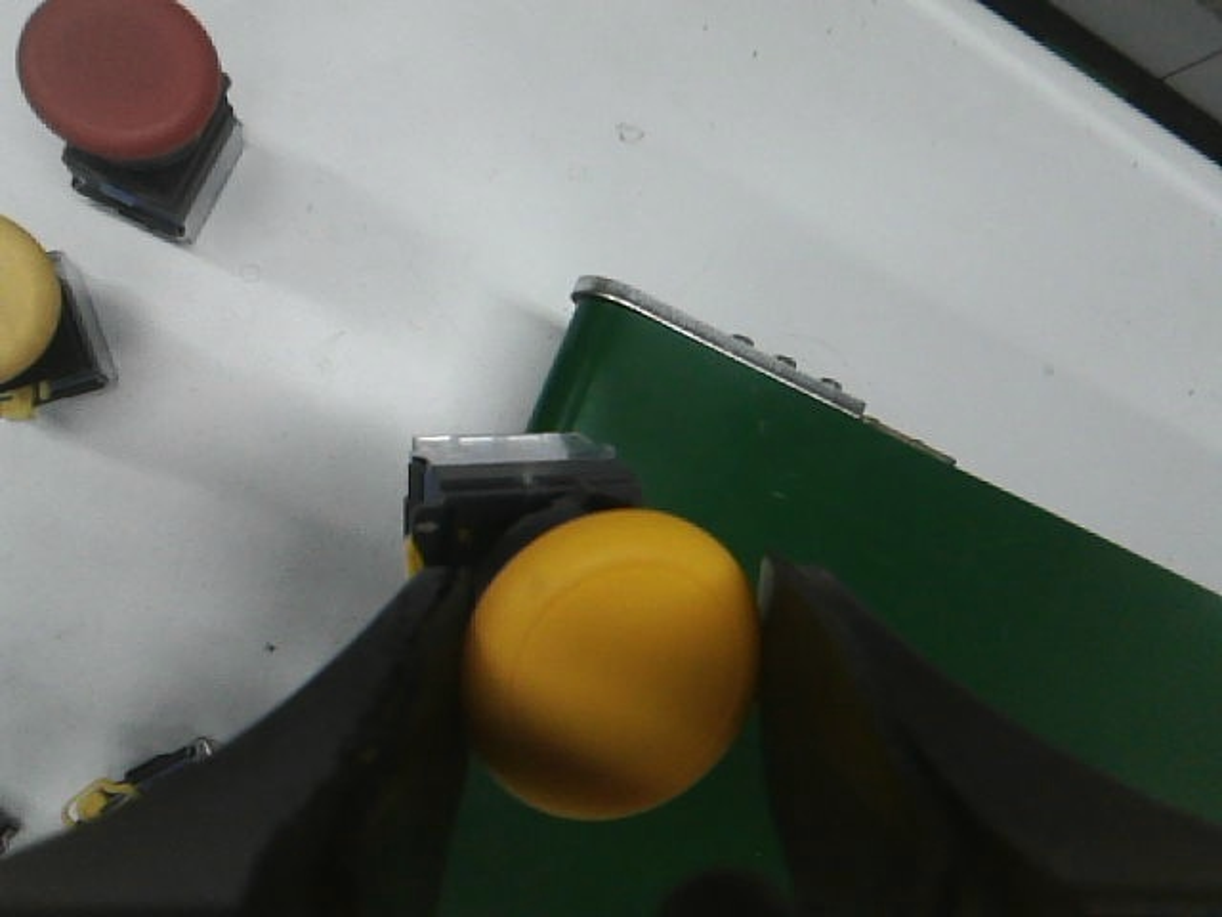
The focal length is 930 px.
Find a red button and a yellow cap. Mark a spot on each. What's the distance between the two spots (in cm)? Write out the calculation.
Red button: at (121, 75), depth ≈ 19.6 cm
Yellow cap: at (613, 660), depth ≈ 11.0 cm
Offset in the image plane ≈ 14.3 cm
Depth offset = 19.6 - 11.0 = 8.6 cm
Distance = √(offset in the image plane² + depth offset²) = √(14.3² + 8.6²) = 16.7 cm
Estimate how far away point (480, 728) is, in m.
0.11
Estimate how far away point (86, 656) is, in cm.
25.3
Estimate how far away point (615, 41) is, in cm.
31.0
